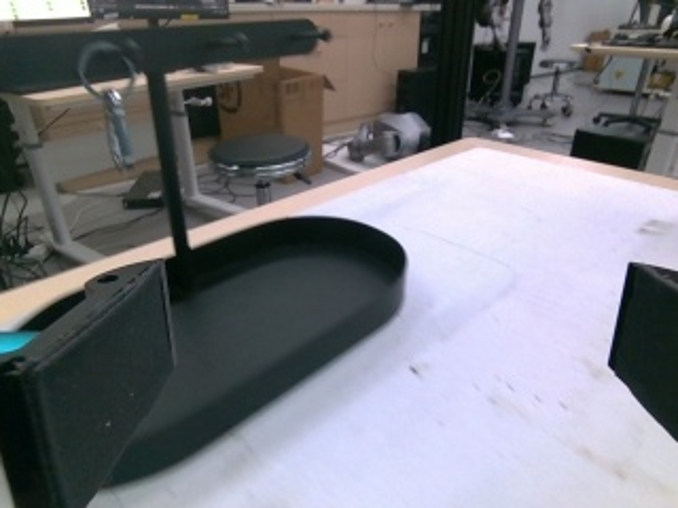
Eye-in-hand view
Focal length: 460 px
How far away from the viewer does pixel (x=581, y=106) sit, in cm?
400.1

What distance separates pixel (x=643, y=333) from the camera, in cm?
8.7

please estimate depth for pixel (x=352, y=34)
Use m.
3.039

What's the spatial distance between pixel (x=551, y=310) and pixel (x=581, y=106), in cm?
436.1

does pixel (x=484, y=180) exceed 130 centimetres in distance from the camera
No.

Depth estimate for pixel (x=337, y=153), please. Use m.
2.814

